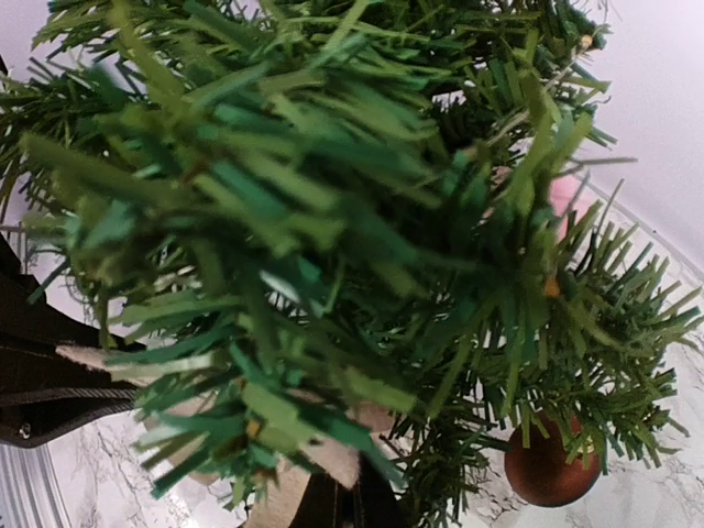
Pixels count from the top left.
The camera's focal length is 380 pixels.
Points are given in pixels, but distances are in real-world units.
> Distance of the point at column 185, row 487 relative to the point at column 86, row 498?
0.109 m
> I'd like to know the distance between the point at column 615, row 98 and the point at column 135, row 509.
0.675 m
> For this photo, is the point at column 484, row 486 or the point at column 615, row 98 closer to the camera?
the point at column 484, row 486
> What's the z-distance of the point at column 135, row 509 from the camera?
0.241 m
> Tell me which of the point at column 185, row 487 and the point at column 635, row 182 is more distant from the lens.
the point at column 635, row 182
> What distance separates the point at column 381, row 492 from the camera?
0.066 m
